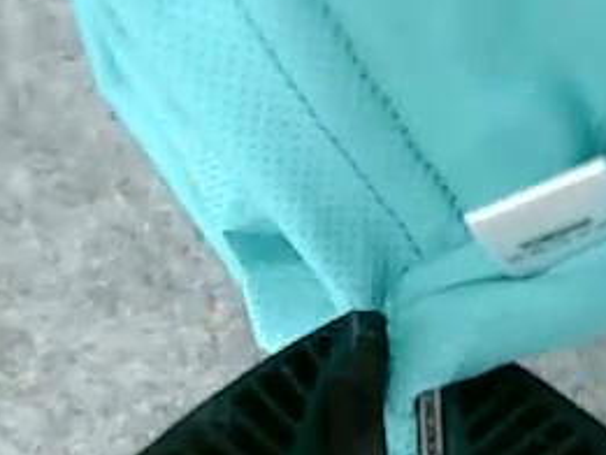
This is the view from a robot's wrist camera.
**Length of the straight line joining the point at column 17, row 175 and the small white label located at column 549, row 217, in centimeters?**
6.6

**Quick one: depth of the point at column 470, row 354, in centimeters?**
12.6

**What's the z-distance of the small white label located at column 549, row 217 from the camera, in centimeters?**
12.4

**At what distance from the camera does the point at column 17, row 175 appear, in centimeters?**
13.8

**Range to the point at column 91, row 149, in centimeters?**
13.5

